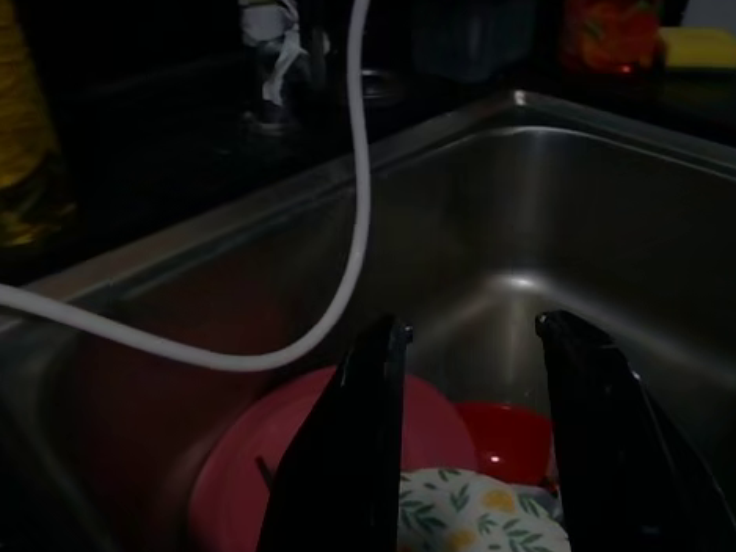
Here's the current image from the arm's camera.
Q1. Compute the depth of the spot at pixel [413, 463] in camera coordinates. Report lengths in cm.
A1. The camera is 41.7 centimetres from the spot at pixel [413, 463].

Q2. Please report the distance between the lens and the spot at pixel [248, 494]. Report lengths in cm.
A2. That's 43.6 centimetres.

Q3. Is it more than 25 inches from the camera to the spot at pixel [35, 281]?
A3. no

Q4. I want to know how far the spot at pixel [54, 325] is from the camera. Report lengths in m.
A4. 0.362 metres.

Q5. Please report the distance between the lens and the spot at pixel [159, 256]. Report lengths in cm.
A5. 40.6 centimetres from the camera.

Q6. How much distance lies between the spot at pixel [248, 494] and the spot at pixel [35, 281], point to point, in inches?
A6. About 7.5 inches apart.

